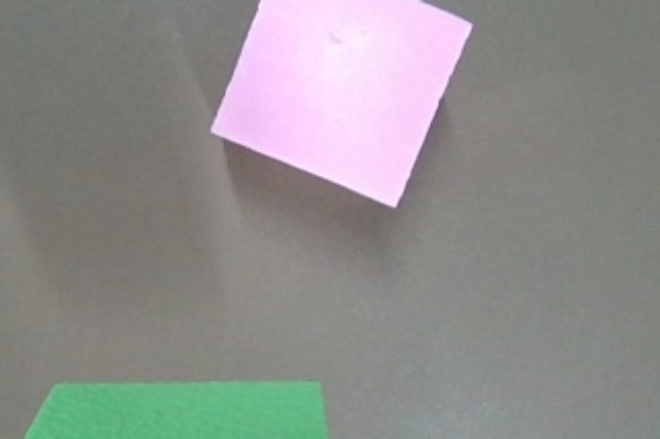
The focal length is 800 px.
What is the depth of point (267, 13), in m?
0.240
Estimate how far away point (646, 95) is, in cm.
29.3
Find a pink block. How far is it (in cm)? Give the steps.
Pixel: (337, 85)
Opposite edges: (247, 38), (434, 116)
Span in the image = sqrt((434 - 247)^2 + (116 - 38)^2) = 203 px
Physical span ≈ 6.2 cm
Depth = focal length * physical span / span in the image = 800 * 6.2 / 203 = 24.4 cm
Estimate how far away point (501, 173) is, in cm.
30.1
